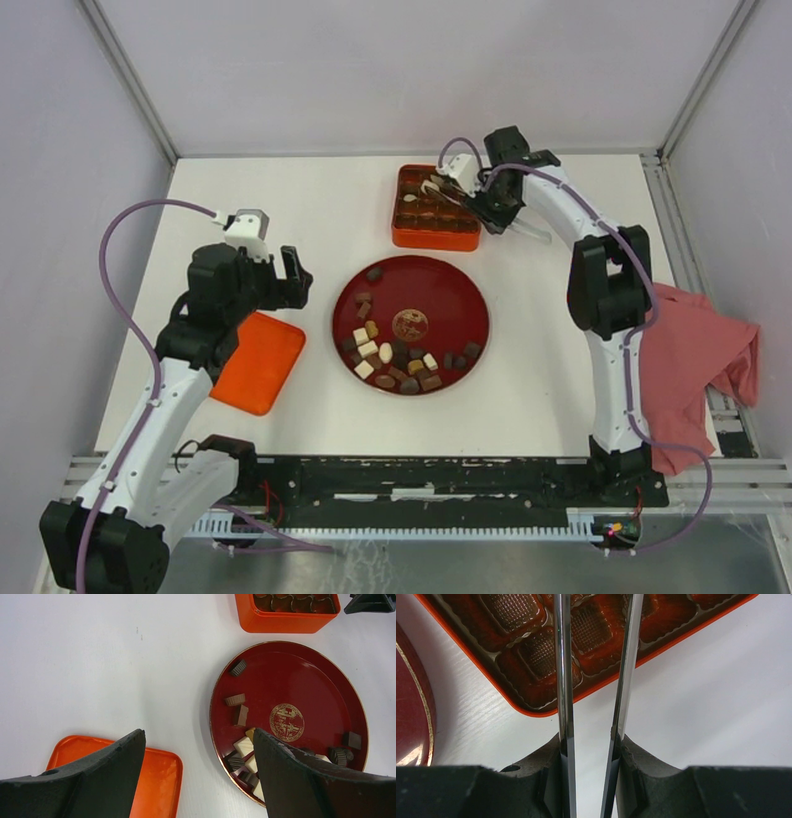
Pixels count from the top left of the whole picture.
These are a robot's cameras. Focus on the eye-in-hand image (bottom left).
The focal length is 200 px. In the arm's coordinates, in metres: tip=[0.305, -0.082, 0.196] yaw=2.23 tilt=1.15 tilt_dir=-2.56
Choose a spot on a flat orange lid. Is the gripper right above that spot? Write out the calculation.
Flat orange lid: pixel (158, 775)
Going straight down, the gripper lands at: (181, 747)
Error right in the image ≈ -0.034 m
Error up in the image ≈ -0.043 m
Image right, in the arm's axes = (cos(yaw), sin(yaw)) = (cos(2.23), sin(2.23)) = (-0.612, 0.790)
Image up, in the arm's axes = (-sin(yaw), cos(yaw)) = (-0.790, -0.612)
Move = error right * image right + error up * image up = -0.034 * (-0.612, 0.790) + (-0.043) * (-0.790, -0.612) = (0.055, -0.001) m
Target = tip + move = (0.305, -0.082) + (0.055, -0.001) = (0.360, -0.083) m
Distance to move = sqrt(0.055^2 + (-0.001)^2) = 0.055 m
Lined up (within 0.02 m)? 0.055 >= 0.02, so no
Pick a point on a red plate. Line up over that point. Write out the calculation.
Red plate: pixel (303, 677)
Going straight down, the gripper lands at: (181, 747)
Error right in the image ≈ 0.238 m
Error up in the image ≈ 0.133 m
Image right, in the arm's axes = (cos(yaw), sin(yaw)) = (cos(2.23), sin(2.23)) = (-0.612, 0.790)
Image up, in the arm's axes = (-sin(yaw), cos(yaw)) = (-0.790, -0.612)
Move = error right * image right + error up * image up = 0.238 * (-0.612, 0.790) + 0.133 * (-0.790, -0.612) = (-0.251, 0.107) m
Target = tip + move = (0.305, -0.082) + (-0.251, 0.107) = (0.054, 0.025) m
Distance to move = sqrt((-0.251)^2 + 0.107^2) = 0.273 m
Lined up already (within 0.02 m)? 0.273 >= 0.02, so no
